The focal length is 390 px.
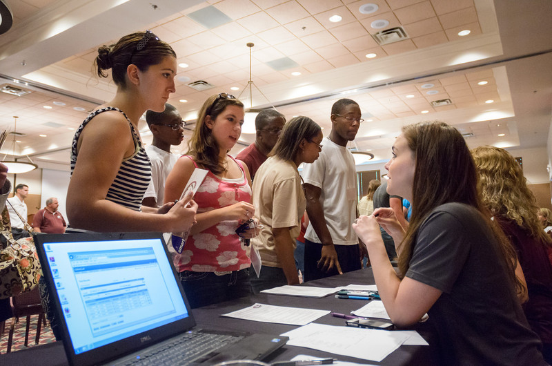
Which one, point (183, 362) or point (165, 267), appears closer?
point (183, 362)

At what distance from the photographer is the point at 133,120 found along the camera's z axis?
48.1 inches

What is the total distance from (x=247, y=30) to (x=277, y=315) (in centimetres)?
501

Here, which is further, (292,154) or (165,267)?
(292,154)

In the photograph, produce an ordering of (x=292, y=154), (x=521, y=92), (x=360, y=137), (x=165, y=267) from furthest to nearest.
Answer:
(x=360, y=137) > (x=521, y=92) > (x=292, y=154) > (x=165, y=267)

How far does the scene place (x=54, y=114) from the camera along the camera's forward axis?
343 inches

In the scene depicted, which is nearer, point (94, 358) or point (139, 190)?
point (94, 358)

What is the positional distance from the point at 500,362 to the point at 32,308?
3404 millimetres

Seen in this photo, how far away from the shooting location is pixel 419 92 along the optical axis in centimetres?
781

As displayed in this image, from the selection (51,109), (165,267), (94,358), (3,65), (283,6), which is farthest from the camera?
(51,109)

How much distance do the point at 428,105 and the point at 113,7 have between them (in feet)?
22.7

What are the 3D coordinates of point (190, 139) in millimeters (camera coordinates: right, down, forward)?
(-362, -183, 1672)

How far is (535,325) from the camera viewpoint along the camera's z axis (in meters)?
1.49

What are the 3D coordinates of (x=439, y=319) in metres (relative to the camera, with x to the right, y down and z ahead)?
(0.43, 0.36, 1.03)

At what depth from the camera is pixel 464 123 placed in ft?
30.8

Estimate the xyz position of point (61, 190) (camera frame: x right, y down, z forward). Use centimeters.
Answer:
(-804, 30, 1477)

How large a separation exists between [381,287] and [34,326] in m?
4.43

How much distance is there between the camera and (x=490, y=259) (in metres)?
1.02

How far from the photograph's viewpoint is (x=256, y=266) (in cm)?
158

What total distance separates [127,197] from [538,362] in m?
1.15

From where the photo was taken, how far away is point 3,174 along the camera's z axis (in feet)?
4.74

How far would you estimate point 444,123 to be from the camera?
1.19m

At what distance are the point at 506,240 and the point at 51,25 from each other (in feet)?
18.4
